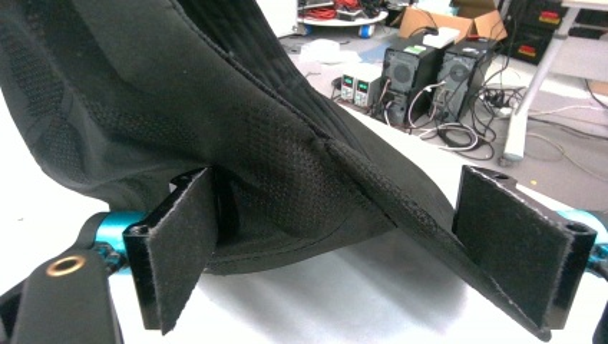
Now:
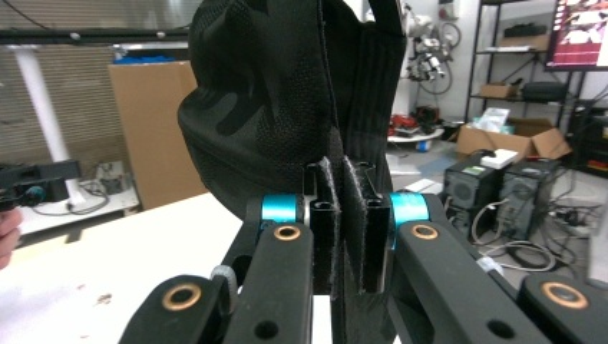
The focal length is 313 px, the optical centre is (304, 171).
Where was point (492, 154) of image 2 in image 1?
[435, 31]
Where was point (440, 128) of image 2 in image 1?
[385, 11]
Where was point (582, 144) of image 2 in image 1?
[518, 27]
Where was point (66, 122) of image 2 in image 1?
out of view
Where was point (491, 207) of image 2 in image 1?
[428, 89]
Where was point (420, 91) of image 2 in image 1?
out of view
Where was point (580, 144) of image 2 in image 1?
[516, 27]
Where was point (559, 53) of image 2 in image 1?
out of view
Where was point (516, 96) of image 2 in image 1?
out of view
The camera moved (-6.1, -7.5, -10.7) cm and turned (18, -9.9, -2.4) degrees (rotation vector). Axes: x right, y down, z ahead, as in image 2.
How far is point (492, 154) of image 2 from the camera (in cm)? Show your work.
Same point in image 1: (435, 31)
Lens distortion: small
With the camera's turn undone = (435, 31) rotated by (-18, 9.9, 2.4) degrees = (494, 137)
Shift in y = 137 - 154 = -17 px
Pixels from centre = 137 - 171 = -34 px
Depth = (focal length × move down - pixels from centre × move ahead) / shift = (313 × (-7.5) - (-34) × (-10.7)) / (-17) = (-2347.5 - 363.8) / (-17) = -2711.3 / (-17) = 159.5 cm
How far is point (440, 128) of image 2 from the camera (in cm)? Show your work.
Same point in image 1: (385, 11)
Lens distortion: small
With the camera's turn undone = (385, 11) rotated by (-18, 9.9, 2.4) degrees = (439, 120)
Shift in y = 120 - 128 = -8 px, too small to triangulate
Depth ≈ 307.2 cm
